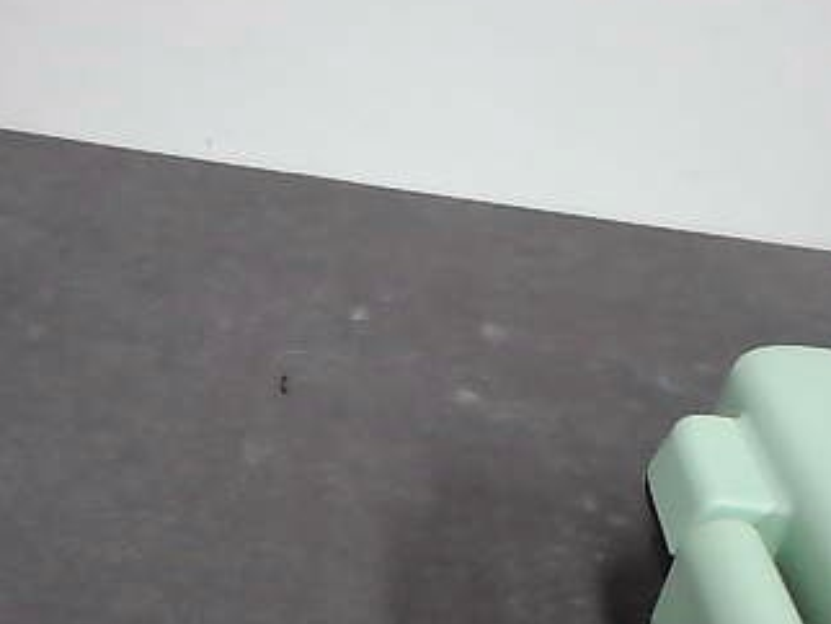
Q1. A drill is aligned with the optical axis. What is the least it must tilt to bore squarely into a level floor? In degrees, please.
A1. 66 degrees

